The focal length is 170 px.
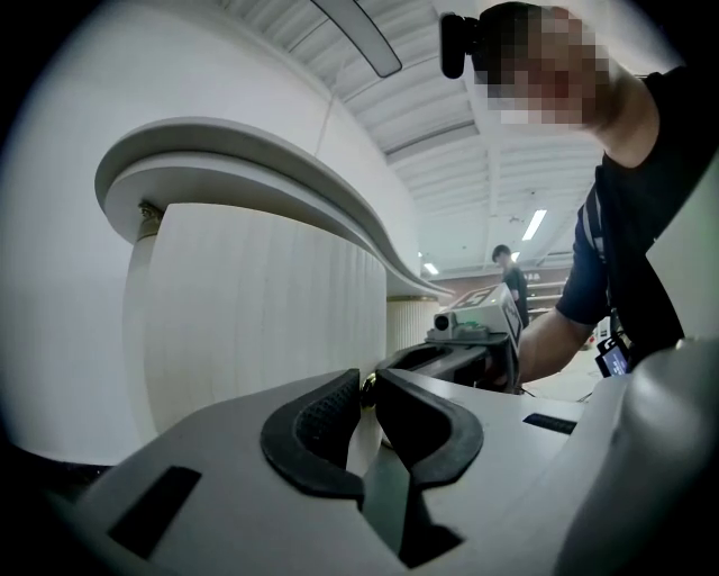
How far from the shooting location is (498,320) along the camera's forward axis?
0.454ft

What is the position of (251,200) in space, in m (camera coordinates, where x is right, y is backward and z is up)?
(-0.089, -0.113, 0.069)

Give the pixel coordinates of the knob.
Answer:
[366, 383]

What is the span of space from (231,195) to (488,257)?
6005 mm

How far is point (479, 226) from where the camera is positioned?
315.5cm

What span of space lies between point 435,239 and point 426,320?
12.750ft

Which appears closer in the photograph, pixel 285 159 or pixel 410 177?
pixel 285 159

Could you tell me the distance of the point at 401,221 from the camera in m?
1.99

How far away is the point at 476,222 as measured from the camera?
3028 mm

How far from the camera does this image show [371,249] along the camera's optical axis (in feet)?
0.73

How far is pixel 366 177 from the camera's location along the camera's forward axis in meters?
1.38

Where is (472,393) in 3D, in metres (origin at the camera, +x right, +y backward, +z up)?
(0.050, -0.062, -0.049)

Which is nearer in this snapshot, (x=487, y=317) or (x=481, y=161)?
(x=487, y=317)

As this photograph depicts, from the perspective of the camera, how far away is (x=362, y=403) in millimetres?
103

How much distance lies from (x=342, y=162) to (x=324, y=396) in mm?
1426

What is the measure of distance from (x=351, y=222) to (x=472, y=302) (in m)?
0.17

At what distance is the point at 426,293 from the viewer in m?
0.63
